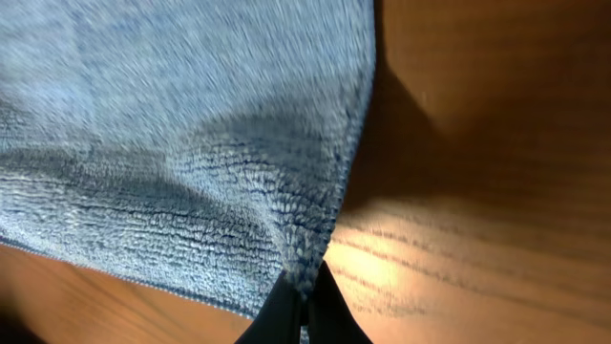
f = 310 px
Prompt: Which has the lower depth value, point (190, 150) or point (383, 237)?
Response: Point (383, 237).

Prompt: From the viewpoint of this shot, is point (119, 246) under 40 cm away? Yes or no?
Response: Yes.

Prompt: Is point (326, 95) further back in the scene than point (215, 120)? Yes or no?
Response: No.

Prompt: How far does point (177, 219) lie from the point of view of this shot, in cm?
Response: Approximately 15.0 cm.

